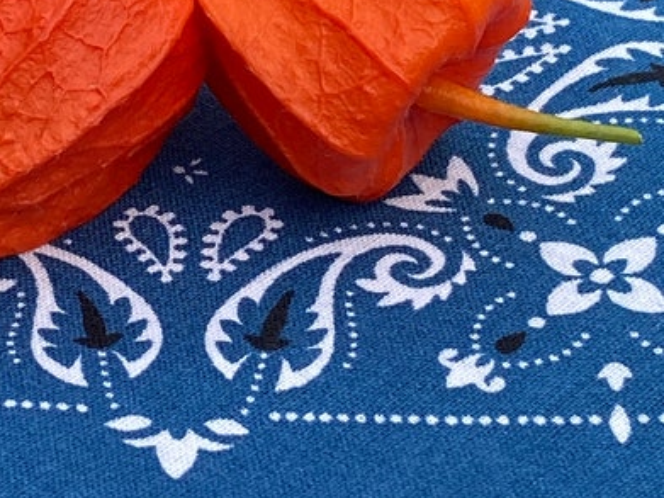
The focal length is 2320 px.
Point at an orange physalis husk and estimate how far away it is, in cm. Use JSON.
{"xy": [332, 7], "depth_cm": 27.0}
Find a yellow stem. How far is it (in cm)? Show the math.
Pixel: (513, 114)
Edges: (420, 96), (641, 141)
Size in pixels = √((641 - 420)² + (141 - 96)²) = 226 px
Actual size ≈ 2.7 cm
Depth = focal length × actual size / size in pixels = 2320 × 2.7 / 226 = 27.7 cm
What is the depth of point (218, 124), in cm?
30.4
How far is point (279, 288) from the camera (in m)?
0.281
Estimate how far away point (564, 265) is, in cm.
28.3
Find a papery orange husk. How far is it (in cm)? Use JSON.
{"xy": [4, 82], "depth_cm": 26.6}
